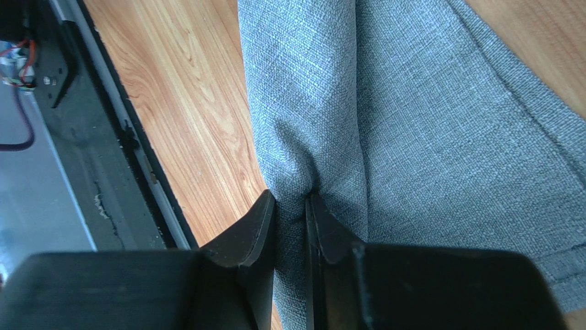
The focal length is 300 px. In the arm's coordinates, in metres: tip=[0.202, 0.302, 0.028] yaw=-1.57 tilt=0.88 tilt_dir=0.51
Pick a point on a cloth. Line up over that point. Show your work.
Cloth: pixel (409, 122)
Spot straight below the gripper: (304, 191)
Offset right in the picture ≈ 0.054 m
Offset up in the picture ≈ 0.037 m
Picture right, in the arm's axes = (cos(yaw), sin(yaw)) = (cos(-1.57), sin(-1.57)) = (0.001, -1.000)
Picture up, in the arm's axes = (-sin(yaw), cos(yaw)) = (1.000, 0.001)
Move = offset right × picture right + offset up × picture up = 0.054 × (0.001, -1.000) + 0.037 × (1.000, 0.001) = (0.037, -0.054) m
Target = tip + move = (0.202, 0.302) + (0.037, -0.054) = (0.239, 0.248) m
Length of the move = √(0.037² + (-0.054)²) = 0.065 m
Lined up already (within 0.02 m)? 0.065 ≥ 0.02, so no
